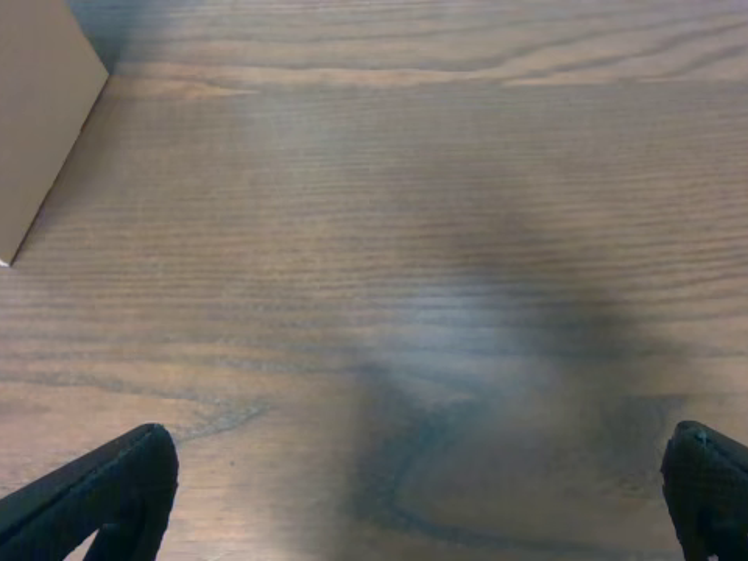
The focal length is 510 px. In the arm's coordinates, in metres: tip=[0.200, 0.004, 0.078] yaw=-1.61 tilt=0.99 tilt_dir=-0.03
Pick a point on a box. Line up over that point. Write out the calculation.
Box: at (11, 69)
Going straight down, the gripper lands at: (421, 523)
Error right in the image ≈ -0.178 m
Error up in the image ≈ 0.173 m
Image right, in the arm's axes = (cos(yaw), sin(yaw)) = (cos(-1.61), sin(-1.61)) = (-0.039, -0.999)
Image up, in the arm's axes = (-sin(yaw), cos(yaw)) = (0.999, -0.039)
Move = error right · image right + error up · image up = -0.178 · (-0.039, -0.999) + 0.173 · (0.999, -0.039) = (0.180, 0.171) m
Goal = tip + move = (0.200, 0.004) + (0.180, 0.171) = (0.380, 0.175) m
Length of the move = √(0.180² + 0.171²) = 0.248 m
Lined up already (within 0.02 m)? 0.248 ≥ 0.02, so no
